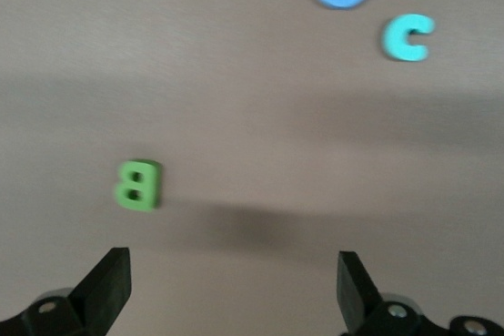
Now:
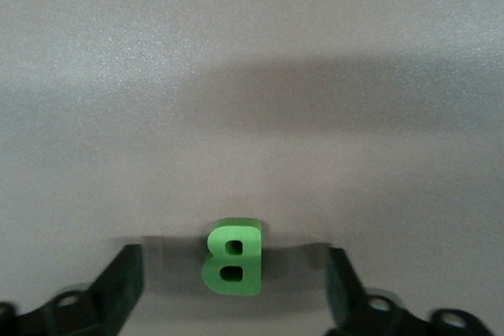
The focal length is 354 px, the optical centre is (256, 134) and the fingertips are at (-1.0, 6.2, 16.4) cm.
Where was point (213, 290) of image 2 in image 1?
[120, 204]
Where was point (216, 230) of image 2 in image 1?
[123, 163]
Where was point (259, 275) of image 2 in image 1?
[152, 198]
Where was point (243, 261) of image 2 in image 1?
[142, 187]
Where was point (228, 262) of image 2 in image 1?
[132, 186]
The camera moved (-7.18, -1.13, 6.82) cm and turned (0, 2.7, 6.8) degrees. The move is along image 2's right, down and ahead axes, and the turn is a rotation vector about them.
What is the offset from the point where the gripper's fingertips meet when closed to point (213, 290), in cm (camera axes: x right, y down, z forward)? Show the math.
Same point in image 1: (120, 204)
Lens distortion: small
Corrected for the turn = (120, 204) rotated by (0, -2.7, -6.8) degrees = (110, 222)
Disparity in x = 110 - 213 = -103 px
Pixels from centre = 110 - 256 = -146 px
Depth = (focal length * move right - pixels from centre * move ahead) / disparity = (354 * (-7.18) - (-146) * 6.82) / (-103) = (-2541.72 - (-995.72)) / (-103) = -1546 / (-103) = 15.0 cm
Right of the camera = (x - centre x) * depth / focal length = (213 - 256) * 15.0 / 354 = -1.8 cm
Down from the camera = (y - centre y) * depth / focal length = (290 - 134) * 15.0 / 354 = 6.6 cm
From the fingertips = (right, down, depth) - fingertips = (-1.8, 6.6, 15.0) - (-1.0, 6.2, 16.4) = (-0.8, 0.4, -1.4) cm
Is that point where the fingertips would close? yes
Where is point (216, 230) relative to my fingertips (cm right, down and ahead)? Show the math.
Same point in image 1: (123, 163)
Lens distortion: small
Corrected for the turn = (123, 163) rotated by (0, -2.7, -6.8) degrees = (108, 180)
Disparity in x = 108 - 216 = -108 px
Pixels from centre = 108 - 256 = -148 px
Depth = (focal length * move right - pixels from centre * move ahead) / disparity = (354 * (-7.18) - (-148) * 6.82) / (-108) = (-2541.72 - (-1009.36)) / (-108) = -1532.36 / (-108) = 14.2 cm
Right of the camera = (x - centre x) * depth / focal length = (216 - 256) * 14.2 / 354 = -1.6 cm
Down from the camera = (y - centre y) * depth / focal length = (230 - 134) * 14.2 / 354 = 3.9 cm
From the fingertips = (right, down, depth) - fingertips = (-1.6, 3.9, 14.2) - (-1.0, 6.2, 16.4) = (-0.6, -2.3, -2.2) cm
Is that point where the fingertips would close? no
